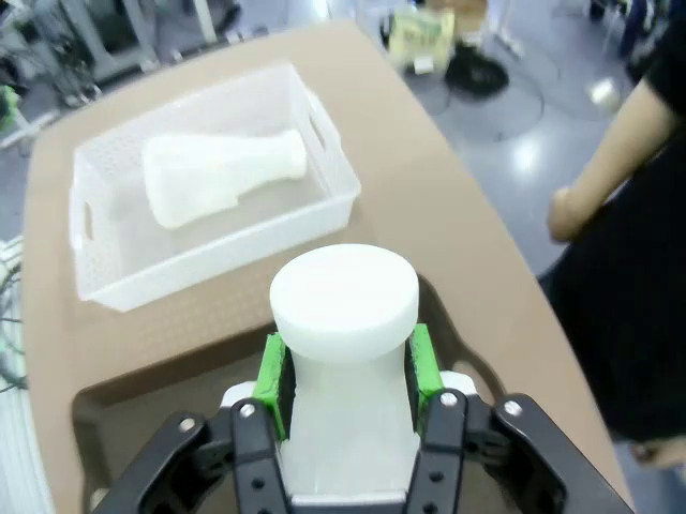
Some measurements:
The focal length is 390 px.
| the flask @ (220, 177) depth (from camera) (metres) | 0.37 |
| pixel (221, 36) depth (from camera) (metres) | 1.84 |
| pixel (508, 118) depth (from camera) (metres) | 1.64 |
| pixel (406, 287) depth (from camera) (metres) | 0.13 |
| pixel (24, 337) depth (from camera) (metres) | 0.36 |
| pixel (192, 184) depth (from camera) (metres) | 0.36 |
